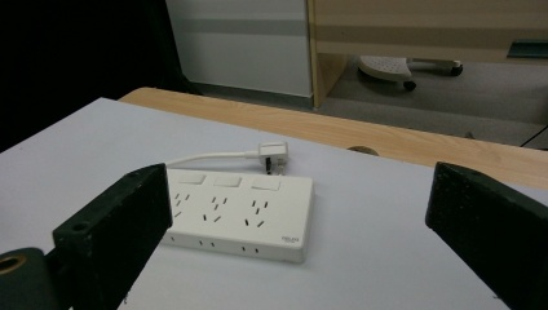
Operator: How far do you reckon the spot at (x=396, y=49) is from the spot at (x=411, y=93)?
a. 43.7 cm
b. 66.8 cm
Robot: a.
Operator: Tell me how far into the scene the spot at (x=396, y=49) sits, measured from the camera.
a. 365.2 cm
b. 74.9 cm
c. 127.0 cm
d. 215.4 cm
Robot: c.
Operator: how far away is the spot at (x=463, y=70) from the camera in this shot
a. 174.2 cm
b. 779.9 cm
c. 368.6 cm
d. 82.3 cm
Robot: a.
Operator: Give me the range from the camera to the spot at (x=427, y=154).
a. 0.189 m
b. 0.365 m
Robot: b.
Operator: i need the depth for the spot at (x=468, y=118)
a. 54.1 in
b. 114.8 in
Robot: a.
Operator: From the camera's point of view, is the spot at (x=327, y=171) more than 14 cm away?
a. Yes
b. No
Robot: a.
